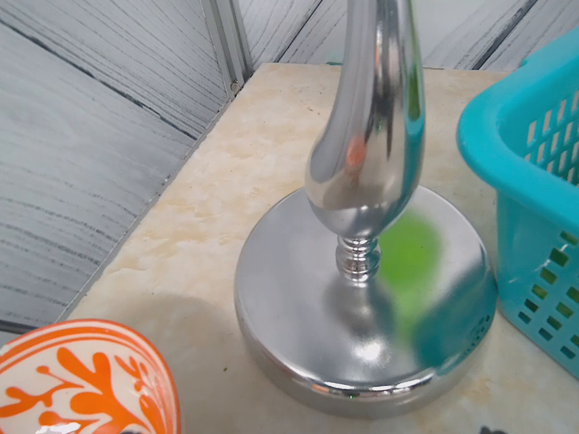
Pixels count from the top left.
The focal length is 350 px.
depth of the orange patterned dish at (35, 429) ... 14.8 cm
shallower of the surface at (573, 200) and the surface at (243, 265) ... The surface at (573, 200)
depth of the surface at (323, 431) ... 15.0 cm
